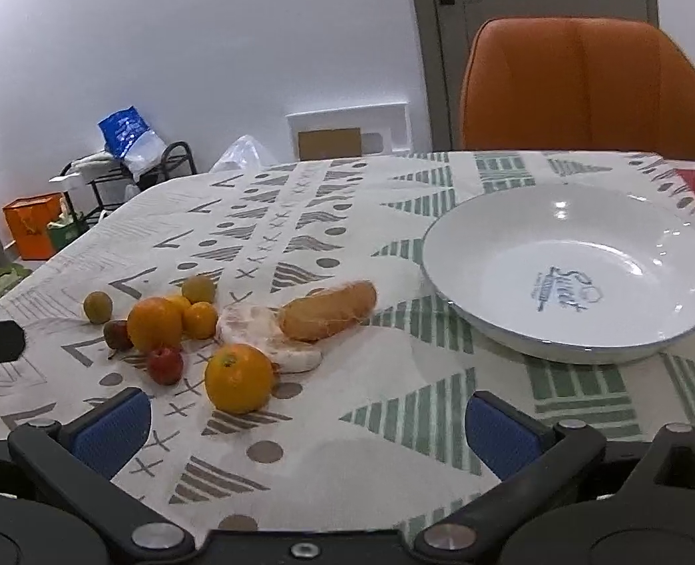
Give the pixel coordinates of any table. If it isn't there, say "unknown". 425,434
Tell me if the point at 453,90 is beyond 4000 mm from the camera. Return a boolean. false
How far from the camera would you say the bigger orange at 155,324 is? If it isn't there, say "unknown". Somewhere near 316 mm.
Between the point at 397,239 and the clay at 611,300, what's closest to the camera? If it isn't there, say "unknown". unknown
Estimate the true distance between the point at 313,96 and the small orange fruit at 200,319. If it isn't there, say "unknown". approx 1637 mm
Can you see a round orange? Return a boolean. true
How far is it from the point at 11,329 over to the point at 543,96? 802 mm
